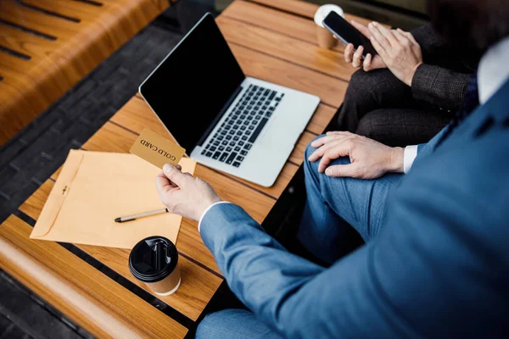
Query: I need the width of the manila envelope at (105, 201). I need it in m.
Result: About 0.184m.
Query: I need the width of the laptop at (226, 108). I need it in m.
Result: About 0.315m.
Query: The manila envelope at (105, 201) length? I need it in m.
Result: About 0.298m.
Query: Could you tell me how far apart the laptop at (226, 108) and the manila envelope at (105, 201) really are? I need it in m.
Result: About 0.313m.
